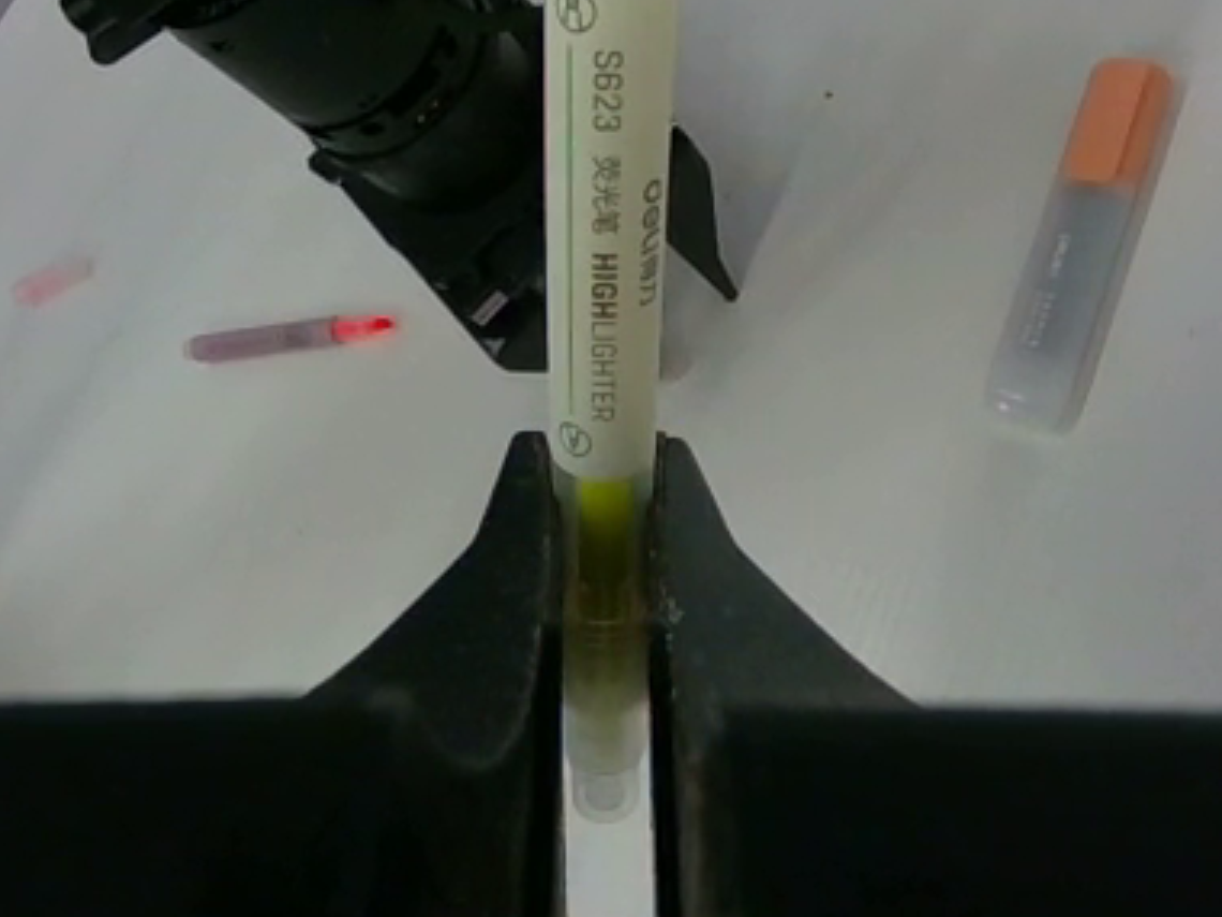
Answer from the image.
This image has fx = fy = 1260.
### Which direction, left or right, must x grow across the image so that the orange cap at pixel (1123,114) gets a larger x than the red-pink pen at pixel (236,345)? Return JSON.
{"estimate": "right"}

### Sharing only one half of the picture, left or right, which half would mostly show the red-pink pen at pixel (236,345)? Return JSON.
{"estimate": "left"}

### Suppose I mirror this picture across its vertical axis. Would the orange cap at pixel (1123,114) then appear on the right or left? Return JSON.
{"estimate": "left"}

